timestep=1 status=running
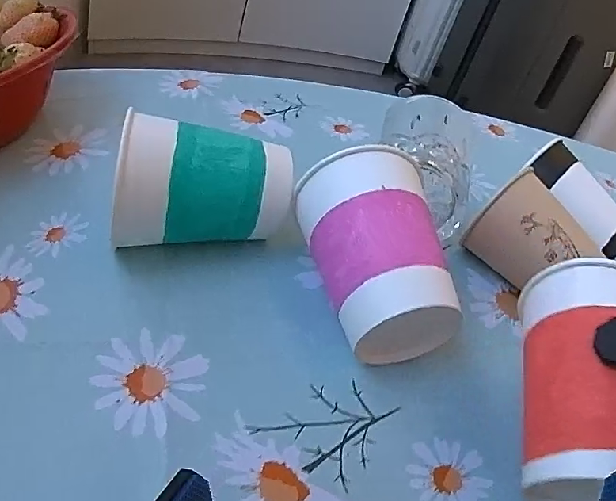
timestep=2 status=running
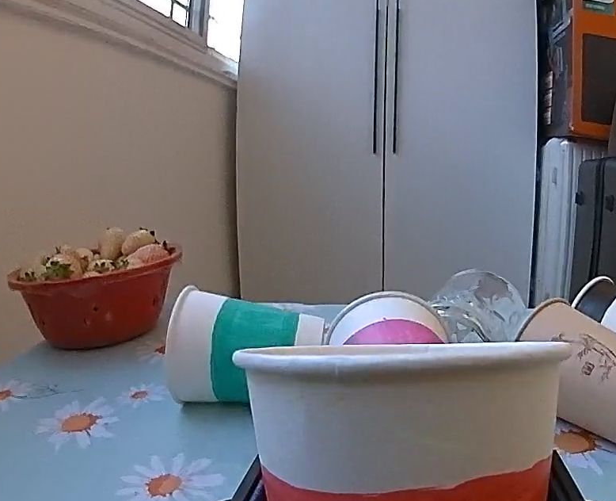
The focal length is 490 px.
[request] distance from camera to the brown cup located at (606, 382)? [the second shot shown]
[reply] I'd say 8.2 inches.
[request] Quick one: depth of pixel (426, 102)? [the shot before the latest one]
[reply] About 12.4 inches from the camera.
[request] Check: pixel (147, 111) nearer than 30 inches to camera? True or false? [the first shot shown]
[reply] true
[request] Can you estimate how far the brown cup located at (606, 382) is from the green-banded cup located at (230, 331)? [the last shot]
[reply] Estimated: 8.3 inches.
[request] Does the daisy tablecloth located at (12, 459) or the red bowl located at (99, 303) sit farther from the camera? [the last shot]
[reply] I'd go with the red bowl.
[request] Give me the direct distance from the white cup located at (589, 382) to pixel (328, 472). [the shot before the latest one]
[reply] Estimated: 4.5 inches.
